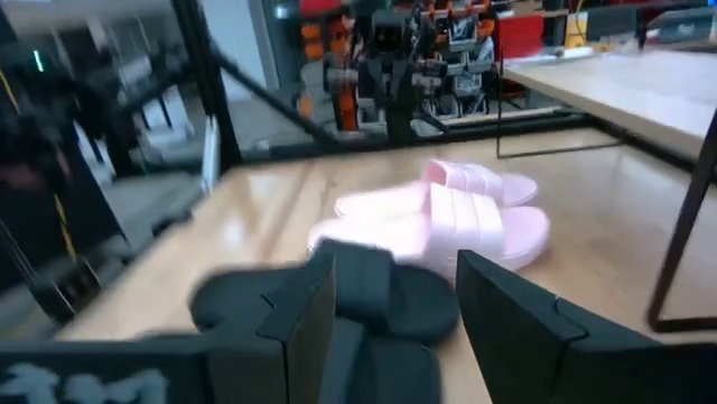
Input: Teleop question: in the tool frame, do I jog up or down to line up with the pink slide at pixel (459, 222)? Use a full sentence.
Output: In the gripper's own frame, pointing straight at the pink slide at pixel (459, 222) requires the gripper to move down.
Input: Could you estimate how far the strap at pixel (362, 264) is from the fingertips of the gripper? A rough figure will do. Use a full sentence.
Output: Right now, the strap at pixel (362, 264) is 205 millimetres from the gripper tips.
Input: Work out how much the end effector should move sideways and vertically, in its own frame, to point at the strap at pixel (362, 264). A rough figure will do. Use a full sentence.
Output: The in-plane displacement from the gripper axis to the strap at pixel (362, 264) amounts to 9 millimetres to the left and 103 millimetres down.
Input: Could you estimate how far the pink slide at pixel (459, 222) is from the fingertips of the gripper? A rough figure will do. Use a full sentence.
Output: Right now, the pink slide at pixel (459, 222) is 249 millimetres from the gripper tips.
